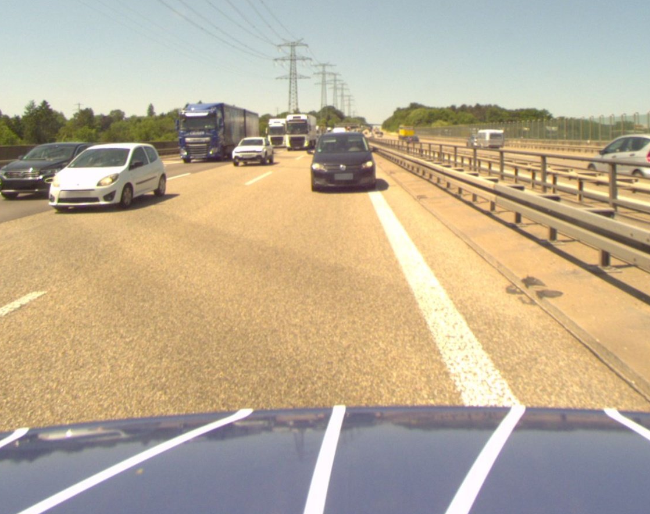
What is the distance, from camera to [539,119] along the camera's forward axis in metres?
62.3

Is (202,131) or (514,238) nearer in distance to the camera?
(514,238)

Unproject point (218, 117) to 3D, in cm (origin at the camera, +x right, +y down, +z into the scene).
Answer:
(-676, -889, 3290)

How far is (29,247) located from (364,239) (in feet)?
17.8

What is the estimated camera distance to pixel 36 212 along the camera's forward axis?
1294 cm

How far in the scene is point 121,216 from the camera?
11908mm

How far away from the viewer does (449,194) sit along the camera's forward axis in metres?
12.7

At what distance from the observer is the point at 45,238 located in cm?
946

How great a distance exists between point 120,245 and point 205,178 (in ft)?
42.7

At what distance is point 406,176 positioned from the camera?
1827 cm

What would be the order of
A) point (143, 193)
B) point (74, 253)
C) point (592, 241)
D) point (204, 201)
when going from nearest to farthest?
point (592, 241), point (74, 253), point (143, 193), point (204, 201)

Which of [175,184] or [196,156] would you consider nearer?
[175,184]

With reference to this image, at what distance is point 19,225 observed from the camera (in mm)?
11147

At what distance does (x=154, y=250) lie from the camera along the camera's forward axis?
8.24 meters

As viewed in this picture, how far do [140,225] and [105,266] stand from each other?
3350 mm

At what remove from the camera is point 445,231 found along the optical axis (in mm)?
8655

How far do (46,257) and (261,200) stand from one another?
20.3 feet

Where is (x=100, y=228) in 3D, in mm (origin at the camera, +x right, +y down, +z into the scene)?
(-4282, -589, 10380)

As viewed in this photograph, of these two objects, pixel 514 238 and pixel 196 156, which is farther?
pixel 196 156

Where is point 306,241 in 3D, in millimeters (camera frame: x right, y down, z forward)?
(-279, -292, 8550)

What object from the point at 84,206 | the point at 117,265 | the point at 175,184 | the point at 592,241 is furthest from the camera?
the point at 175,184

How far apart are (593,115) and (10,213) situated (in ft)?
166

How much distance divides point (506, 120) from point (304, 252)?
250ft
